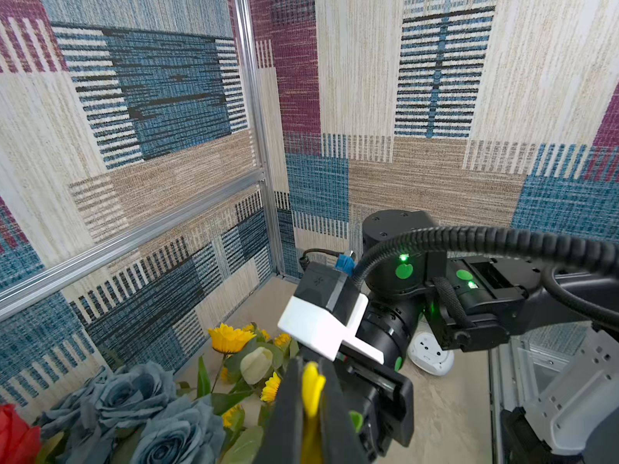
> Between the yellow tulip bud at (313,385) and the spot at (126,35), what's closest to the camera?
the yellow tulip bud at (313,385)
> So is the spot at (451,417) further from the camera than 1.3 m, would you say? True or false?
false
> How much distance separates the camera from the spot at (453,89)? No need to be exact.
~51 cm
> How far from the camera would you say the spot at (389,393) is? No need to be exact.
~19 cm
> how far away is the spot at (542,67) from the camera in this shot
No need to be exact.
~44 cm
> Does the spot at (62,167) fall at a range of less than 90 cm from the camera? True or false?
true
